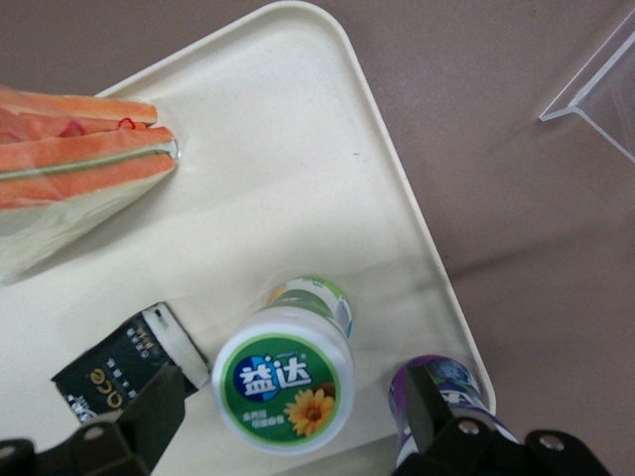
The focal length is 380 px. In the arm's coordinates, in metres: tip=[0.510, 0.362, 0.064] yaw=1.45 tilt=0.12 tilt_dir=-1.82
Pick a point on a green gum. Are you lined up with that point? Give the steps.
Green gum: pixel (285, 381)
Where the gripper would land: (297, 369)
Gap right in the picture ≈ -0.002 m
Gap up in the picture ≈ 0.002 m
Picture right, in the arm's axes = (cos(yaw), sin(yaw)) = (cos(1.45), sin(1.45)) = (0.121, 0.993)
Picture up, in the arm's axes = (-sin(yaw), cos(yaw)) = (-0.993, 0.121)
Move = gap right * picture right + gap up * picture up = -0.002 * (0.121, 0.993) + 0.002 * (-0.993, 0.121) = (-0.002, -0.002) m
Target = tip + move = (0.510, 0.362) + (-0.002, -0.002) = (0.508, 0.360) m
Length of the move = sqrt((-0.002)^2 + (-0.002)^2) = 0.003 m
Lined up (within 0.02 m)? 0.003 < 0.02, so yes
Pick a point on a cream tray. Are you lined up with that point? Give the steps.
Cream tray: pixel (299, 178)
Where the gripper would land: (297, 369)
Gap right in the picture ≈ -0.010 m
Gap up in the picture ≈ 0.079 m
Picture right, in the arm's axes = (cos(yaw), sin(yaw)) = (cos(1.45), sin(1.45)) = (0.121, 0.993)
Picture up, in the arm's axes = (-sin(yaw), cos(yaw)) = (-0.993, 0.121)
Move = gap right * picture right + gap up * picture up = -0.010 * (0.121, 0.993) + 0.079 * (-0.993, 0.121) = (-0.080, 0.000) m
Target = tip + move = (0.510, 0.362) + (-0.080, 0.000) = (0.430, 0.362) m
Length of the move = sqrt((-0.080)^2 + 0.000^2) = 0.080 m
Lined up (within 0.02 m)? 0.080 >= 0.02, so no
